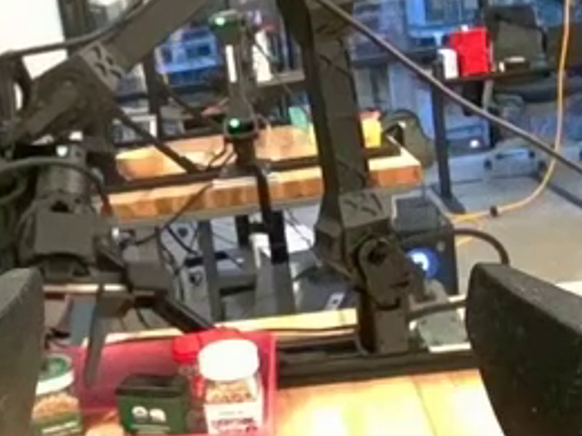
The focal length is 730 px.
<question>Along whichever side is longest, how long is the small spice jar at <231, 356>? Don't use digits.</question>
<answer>Seven centimetres</answer>
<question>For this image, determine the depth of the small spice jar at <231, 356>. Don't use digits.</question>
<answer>Fifty-six centimetres</answer>
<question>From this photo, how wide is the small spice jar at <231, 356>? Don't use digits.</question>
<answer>Four centimetres</answer>
